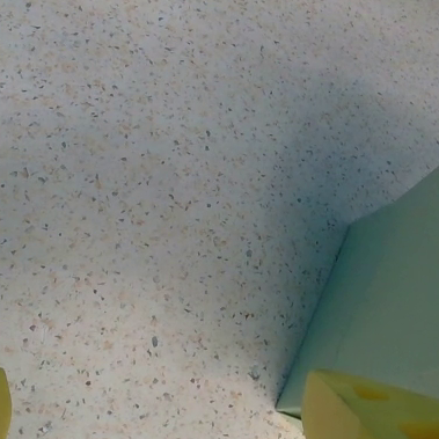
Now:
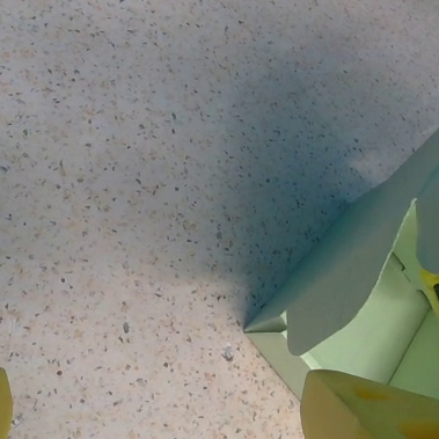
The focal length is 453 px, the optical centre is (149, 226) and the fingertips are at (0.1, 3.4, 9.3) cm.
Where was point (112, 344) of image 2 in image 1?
[141, 357]
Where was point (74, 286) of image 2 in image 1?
[106, 298]
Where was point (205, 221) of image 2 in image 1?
[236, 239]
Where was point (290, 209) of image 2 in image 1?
[320, 229]
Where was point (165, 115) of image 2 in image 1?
[199, 132]
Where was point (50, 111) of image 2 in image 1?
[88, 125]
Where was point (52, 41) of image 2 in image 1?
[93, 56]
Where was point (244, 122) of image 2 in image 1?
[277, 141]
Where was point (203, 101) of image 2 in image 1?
[237, 119]
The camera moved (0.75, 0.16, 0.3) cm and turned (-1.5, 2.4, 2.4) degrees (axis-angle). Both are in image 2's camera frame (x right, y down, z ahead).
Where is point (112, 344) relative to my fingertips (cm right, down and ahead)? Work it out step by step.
Match in image 1: (141, 357)
Lens distortion: small
With the camera's turn undone = (141, 357) rotated by (1.5, -2.4, -2.4) degrees = (127, 345)
Parallax in x = 127 - 112 = 15 px
Pixels from centre = 127 - 149 = -22 px
Depth = (focal length * move right - pixels from centre * move ahead) / parallax = (453 * 0.75 - (-22) * 0.3) / 15 = (339.75 - (-6.6)) / 15 = 346.35 / 15 = 23.1 cm
Right of the camera = (x - centre x) * depth / focal length = (112 - 149) * 23.1 / 453 = -1.9 cm
Down from the camera = (y - centre y) * depth / focal length = (344 - 226) * 23.1 / 453 = 6.0 cm
Offset = (right, down, depth) - fingertips = (-1.9, 6.0, 23.1) - (0.1, 3.4, 9.3) = (-2.0, 2.6, 13.8) cm
Would the fingertips close on that exact spot? no
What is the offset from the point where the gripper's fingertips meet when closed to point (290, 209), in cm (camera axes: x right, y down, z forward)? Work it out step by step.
Match in image 1: (320, 229)
Lens distortion: small
With the camera's turn undone = (320, 229) rotated by (1.5, -2.4, -2.4) degrees = (298, 211)
Parallax in x = 298 - 290 = 8 px, too small to triangulate
Depth: about 31.5 cm
Right of the camera = (x - centre x) * depth / focal length = (290 - 149) * 31.5 / 453 = 9.8 cm
Down from the camera = (y - centre y) * depth / focal length = (209 - 226) * 31.5 / 453 = -1.2 cm
Offset = (right, down, depth) - fingertips = (9.8, -1.2, 31.5) - (0.1, 3.4, 9.3) = (9.7, -4.6, 22.2) cm
Would the fingertips close on that exact spot? no
